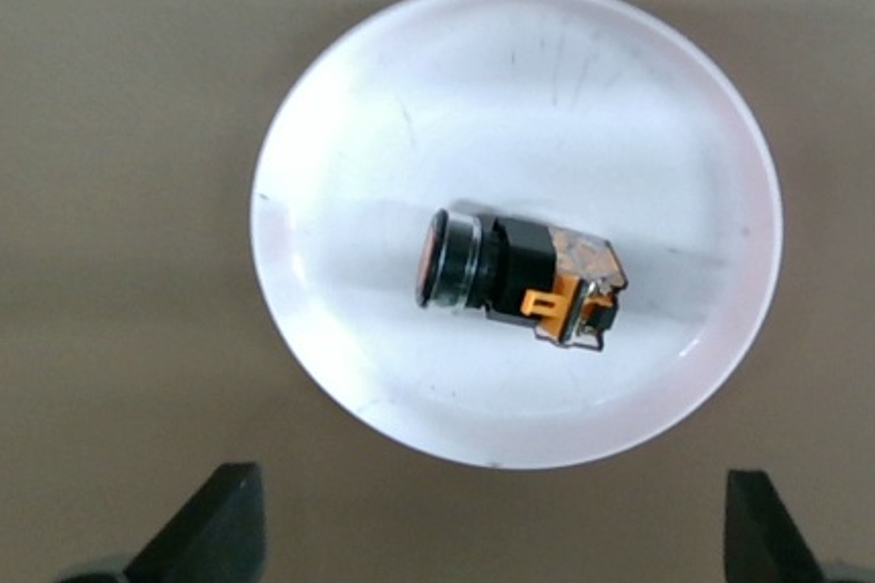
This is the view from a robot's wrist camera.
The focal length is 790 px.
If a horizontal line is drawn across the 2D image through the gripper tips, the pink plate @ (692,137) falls above it.
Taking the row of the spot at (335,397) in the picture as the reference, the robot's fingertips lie below it.
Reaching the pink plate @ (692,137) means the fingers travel 6.1cm to the right, 6.9cm up and 12.2cm forward.
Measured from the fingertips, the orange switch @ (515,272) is 10.4cm away.
